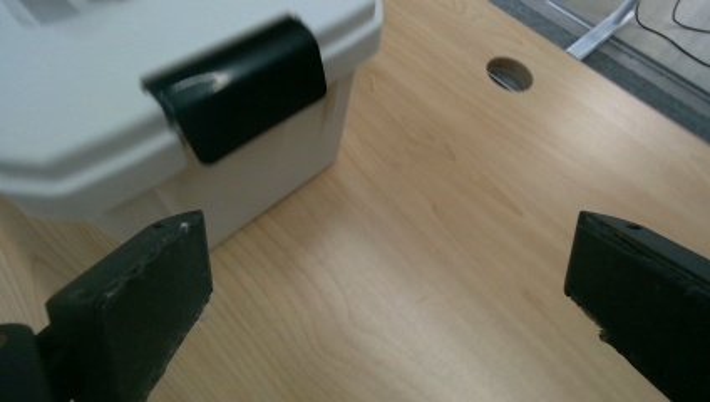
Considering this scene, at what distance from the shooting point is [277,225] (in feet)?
0.87

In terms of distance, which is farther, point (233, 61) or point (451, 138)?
point (451, 138)

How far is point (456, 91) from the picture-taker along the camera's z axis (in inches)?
13.87

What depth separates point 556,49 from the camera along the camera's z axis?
0.40 metres

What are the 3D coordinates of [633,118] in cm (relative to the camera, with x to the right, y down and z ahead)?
(28.1, -8.3, 36.3)

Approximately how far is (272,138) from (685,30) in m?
1.98

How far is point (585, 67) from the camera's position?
1.286 feet

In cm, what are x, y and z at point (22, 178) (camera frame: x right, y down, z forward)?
(-10.5, -0.7, 11.4)

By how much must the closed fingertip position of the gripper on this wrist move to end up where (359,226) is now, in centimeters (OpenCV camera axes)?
(-0.5, 1.3, 16.0)

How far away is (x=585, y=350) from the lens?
247 millimetres

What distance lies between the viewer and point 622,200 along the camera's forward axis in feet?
1.02

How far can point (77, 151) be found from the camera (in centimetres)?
11.6

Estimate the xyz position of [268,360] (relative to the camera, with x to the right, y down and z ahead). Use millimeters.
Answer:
(-53, 99, 223)

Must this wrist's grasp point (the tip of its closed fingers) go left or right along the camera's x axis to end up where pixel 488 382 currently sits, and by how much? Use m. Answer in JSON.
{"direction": "right", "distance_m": 0.076}

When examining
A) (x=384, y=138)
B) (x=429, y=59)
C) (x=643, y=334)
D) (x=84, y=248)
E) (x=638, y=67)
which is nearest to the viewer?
(x=643, y=334)

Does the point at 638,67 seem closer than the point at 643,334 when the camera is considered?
No

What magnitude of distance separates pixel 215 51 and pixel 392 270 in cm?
17.9

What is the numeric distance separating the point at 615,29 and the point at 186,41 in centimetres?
180.0

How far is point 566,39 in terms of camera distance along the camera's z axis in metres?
1.40

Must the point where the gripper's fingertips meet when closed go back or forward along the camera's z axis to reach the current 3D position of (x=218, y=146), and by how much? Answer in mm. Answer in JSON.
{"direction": "forward", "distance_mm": 36}

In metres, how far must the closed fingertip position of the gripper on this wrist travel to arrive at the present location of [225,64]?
0.09

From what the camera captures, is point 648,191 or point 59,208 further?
point 648,191

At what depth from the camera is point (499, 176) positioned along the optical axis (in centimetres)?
30.9

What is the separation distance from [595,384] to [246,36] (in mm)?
290

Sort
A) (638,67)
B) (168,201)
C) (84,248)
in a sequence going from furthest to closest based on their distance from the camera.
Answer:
(638,67) > (84,248) > (168,201)

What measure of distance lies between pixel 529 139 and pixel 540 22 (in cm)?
140.7

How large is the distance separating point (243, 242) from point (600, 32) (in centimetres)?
168.0
